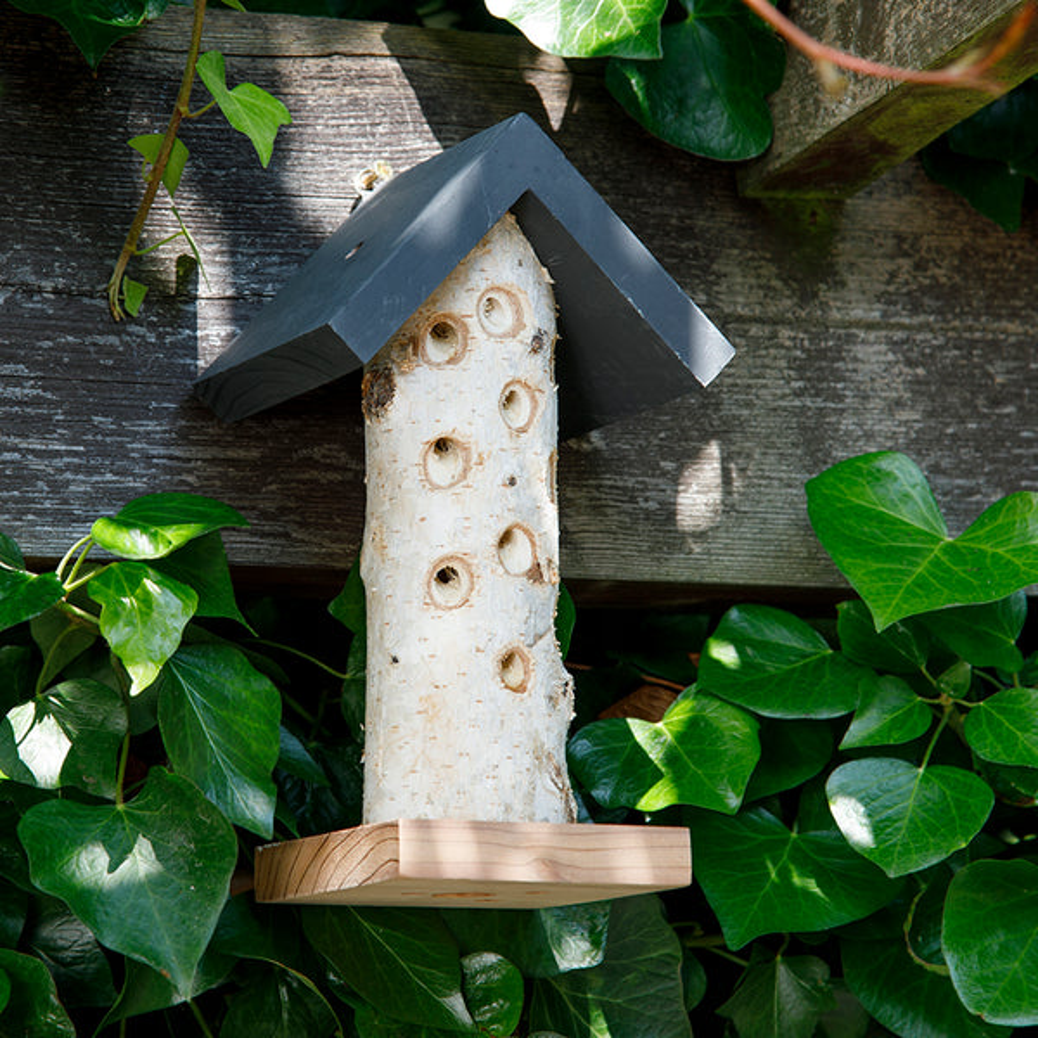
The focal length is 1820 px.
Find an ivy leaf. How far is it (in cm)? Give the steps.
Location: (139, 871)
Endpoints: (26, 812), (218, 912)
Size in the image = √((218 - 26)² + (912 - 812)²) = 216 px
Physical size ≈ 7.0 cm
Distance from the camera = focal length × physical size / size in the image = 1820 × 7.0 / 216 = 59.0 cm
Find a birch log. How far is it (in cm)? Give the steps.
Location: (466, 552)
Endpoints: (461, 817), (507, 215)
Size in the image = √((507 - 461)² + (817 - 215)²) = 604 px
Physical size ≈ 20.3 cm
Distance from the camera = focal length × physical size / size in the image = 1820 × 20.3 / 604 = 61.2 cm
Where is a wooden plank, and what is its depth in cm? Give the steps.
Location: (474, 864)
Endpoints: (256, 871), (689, 857)
Size in the image = √((689 - 256)² + (871 - 857)²) = 433 px
Physical size ≈ 13.5 cm
Distance from the camera = focal length × physical size / size in the image = 1820 × 13.5 / 433 = 56.7 cm
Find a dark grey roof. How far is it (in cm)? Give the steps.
Location: (431, 239)
Endpoints: (203, 374), (670, 281)
Size in the image = √((670 - 203)² + (374 - 281)²) = 476 px
Physical size ≈ 16.6 cm
Distance from the camera = focal length × physical size / size in the image = 1820 × 16.6 / 476 = 63.5 cm
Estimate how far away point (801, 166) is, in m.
0.74
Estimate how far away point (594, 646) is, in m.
0.86
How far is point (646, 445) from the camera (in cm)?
74.6
